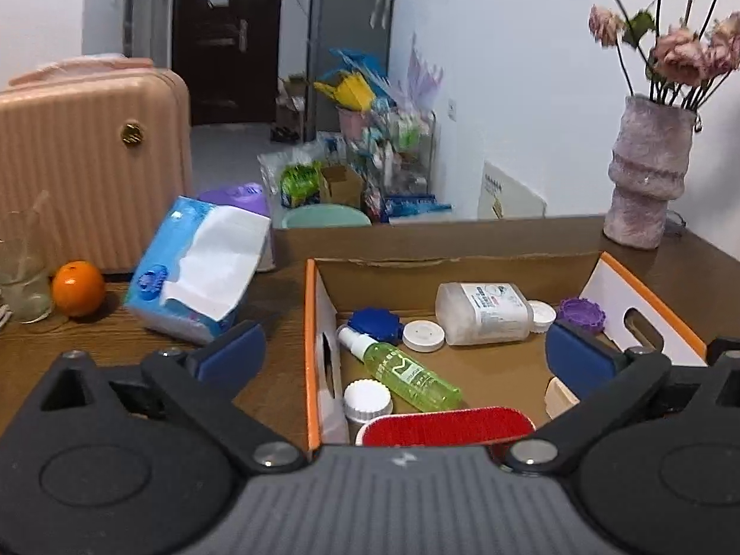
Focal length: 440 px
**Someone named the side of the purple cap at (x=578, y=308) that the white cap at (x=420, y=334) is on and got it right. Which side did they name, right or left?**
Left.

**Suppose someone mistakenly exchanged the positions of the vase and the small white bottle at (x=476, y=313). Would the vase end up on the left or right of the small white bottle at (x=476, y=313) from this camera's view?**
Left.

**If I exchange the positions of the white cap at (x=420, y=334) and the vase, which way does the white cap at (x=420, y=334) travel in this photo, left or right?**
Right.

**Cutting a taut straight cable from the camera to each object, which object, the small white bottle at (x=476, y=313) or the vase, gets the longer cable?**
The vase.

